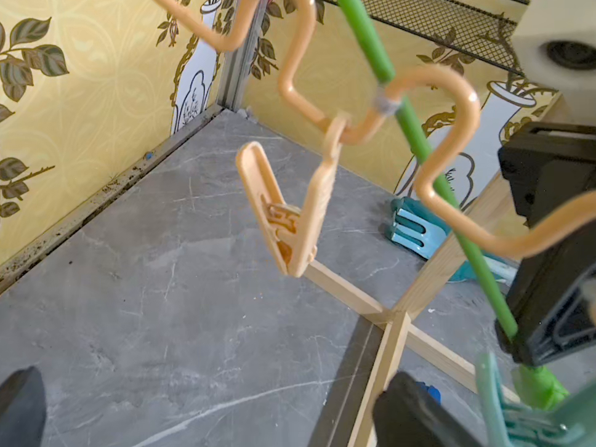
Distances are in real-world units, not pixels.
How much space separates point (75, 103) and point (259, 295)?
30.9 cm

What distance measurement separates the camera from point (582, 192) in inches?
7.65

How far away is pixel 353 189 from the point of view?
733mm

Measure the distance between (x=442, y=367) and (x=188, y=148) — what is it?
1.443 feet

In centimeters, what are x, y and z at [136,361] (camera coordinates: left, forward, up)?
(16.6, 41.7, -13.1)

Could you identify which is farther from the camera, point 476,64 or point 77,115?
point 476,64

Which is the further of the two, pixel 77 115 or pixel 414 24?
pixel 414 24

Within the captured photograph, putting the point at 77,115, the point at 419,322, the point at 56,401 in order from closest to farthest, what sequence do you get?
the point at 56,401 → the point at 77,115 → the point at 419,322

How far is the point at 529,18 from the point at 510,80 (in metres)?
0.583

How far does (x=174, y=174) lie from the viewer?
0.609 metres

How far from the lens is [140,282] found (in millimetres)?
473

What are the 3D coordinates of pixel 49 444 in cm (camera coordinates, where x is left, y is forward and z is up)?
(21.5, 34.5, -17.9)

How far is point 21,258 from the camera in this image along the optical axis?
0.436 meters

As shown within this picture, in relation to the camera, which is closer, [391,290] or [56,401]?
[56,401]

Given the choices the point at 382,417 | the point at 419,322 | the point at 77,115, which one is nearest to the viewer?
the point at 382,417

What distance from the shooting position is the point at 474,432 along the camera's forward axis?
51.8cm

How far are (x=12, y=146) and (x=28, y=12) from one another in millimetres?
131

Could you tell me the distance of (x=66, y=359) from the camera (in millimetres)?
390

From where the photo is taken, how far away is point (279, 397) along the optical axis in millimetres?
456

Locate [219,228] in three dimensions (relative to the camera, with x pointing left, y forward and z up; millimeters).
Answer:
(112, 571, -5)

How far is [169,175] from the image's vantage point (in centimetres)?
60.2

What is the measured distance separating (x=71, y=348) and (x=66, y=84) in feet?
0.857

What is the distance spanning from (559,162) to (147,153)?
1.837 ft
